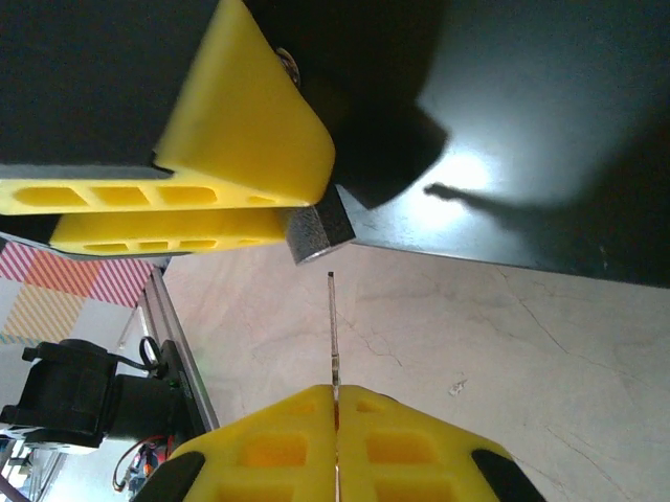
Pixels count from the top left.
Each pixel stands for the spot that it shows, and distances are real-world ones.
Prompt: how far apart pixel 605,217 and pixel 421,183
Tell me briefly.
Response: The distance from pixel 605,217 to pixel 421,183 is 3.4 cm.

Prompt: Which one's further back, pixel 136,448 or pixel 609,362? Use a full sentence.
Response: Of pixel 136,448 and pixel 609,362, the more remote from the camera is pixel 136,448.

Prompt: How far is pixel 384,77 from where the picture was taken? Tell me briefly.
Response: The depth at pixel 384,77 is 8.2 cm.

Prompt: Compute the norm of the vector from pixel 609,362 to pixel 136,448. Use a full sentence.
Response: Pixel 136,448 lies at a distance from pixel 609,362 of about 42.0 cm.

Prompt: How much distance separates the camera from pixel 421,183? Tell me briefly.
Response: The range from the camera to pixel 421,183 is 8.7 cm.

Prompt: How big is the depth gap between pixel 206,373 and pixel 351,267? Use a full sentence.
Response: Pixel 206,373 sits deeper in the scene than pixel 351,267, by 12.0 cm.

